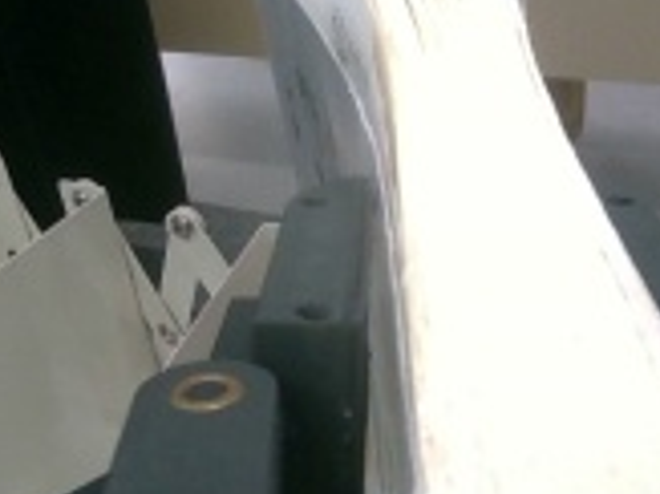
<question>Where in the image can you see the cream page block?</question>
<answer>(536,374)</answer>
